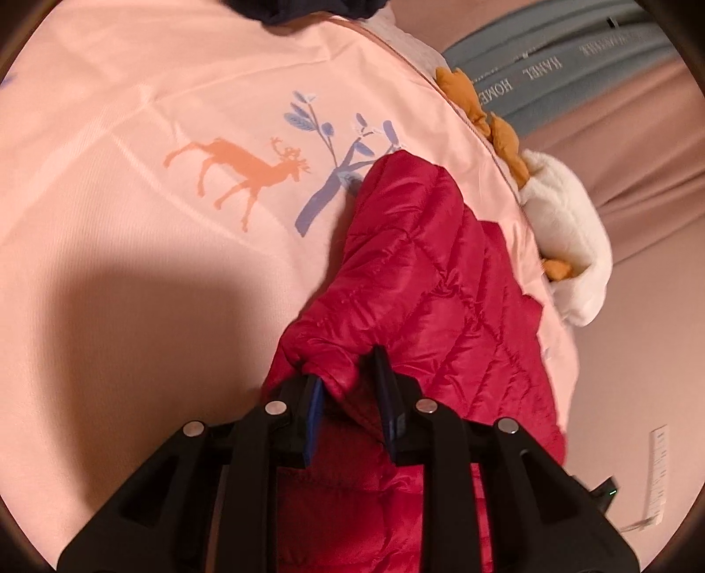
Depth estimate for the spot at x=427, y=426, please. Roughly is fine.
3 inches

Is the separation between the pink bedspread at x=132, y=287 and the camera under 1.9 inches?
no

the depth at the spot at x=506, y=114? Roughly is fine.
34 inches

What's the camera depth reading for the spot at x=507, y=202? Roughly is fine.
14 inches

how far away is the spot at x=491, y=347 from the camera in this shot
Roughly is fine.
6 inches

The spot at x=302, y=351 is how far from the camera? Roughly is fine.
4 inches

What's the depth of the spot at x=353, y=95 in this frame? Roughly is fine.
10 inches

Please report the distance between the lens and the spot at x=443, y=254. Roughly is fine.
5 inches

